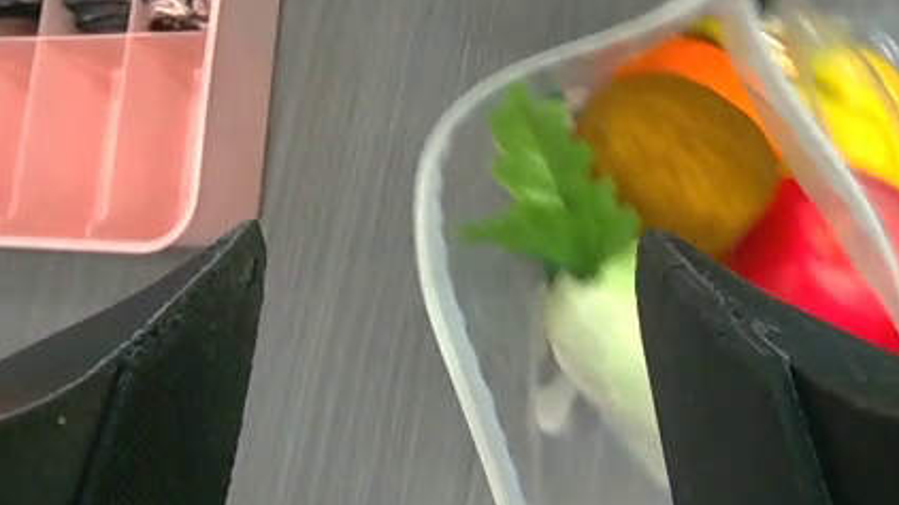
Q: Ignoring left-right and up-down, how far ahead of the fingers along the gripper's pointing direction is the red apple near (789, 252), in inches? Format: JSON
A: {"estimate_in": 2.4}
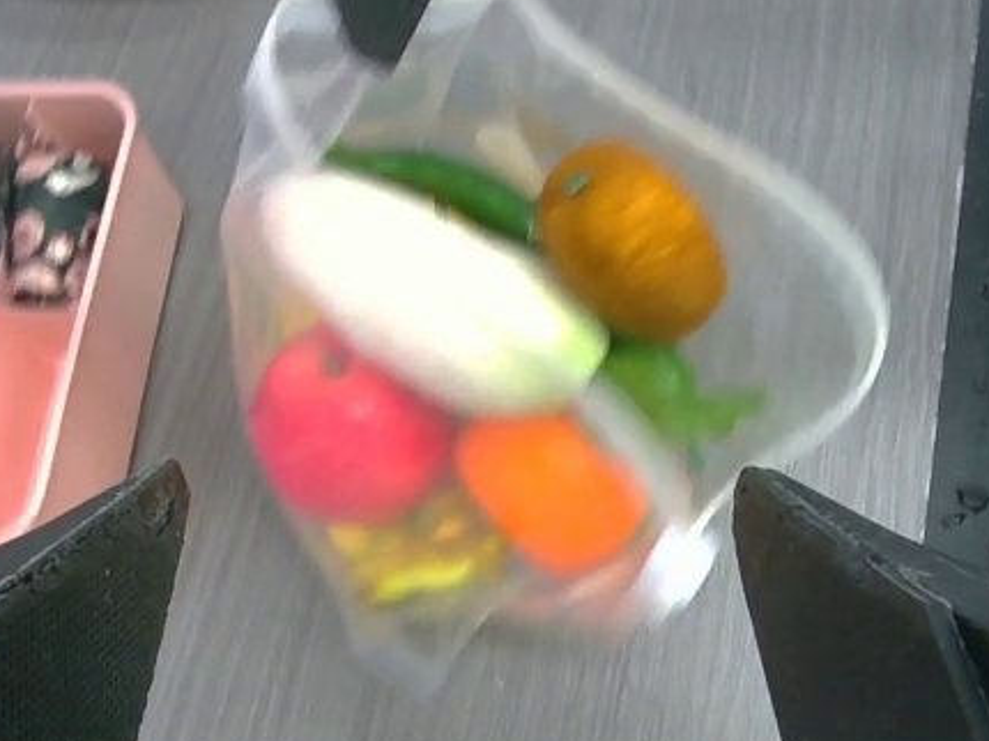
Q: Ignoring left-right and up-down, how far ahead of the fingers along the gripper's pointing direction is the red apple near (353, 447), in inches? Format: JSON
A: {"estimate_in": 3.9}
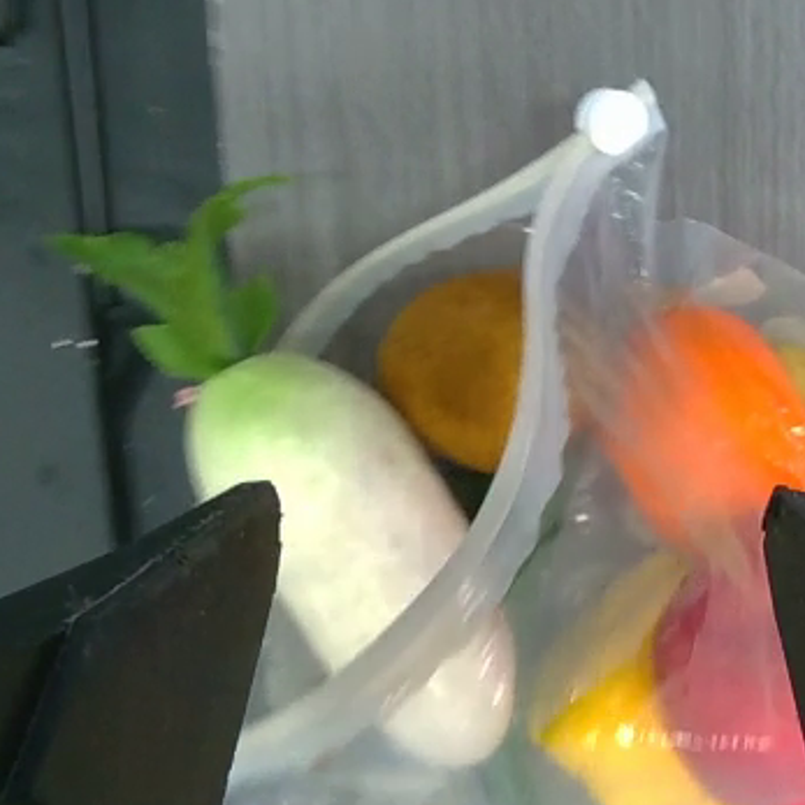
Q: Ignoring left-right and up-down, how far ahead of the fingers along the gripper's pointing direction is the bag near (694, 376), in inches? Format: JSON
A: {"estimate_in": 3.4}
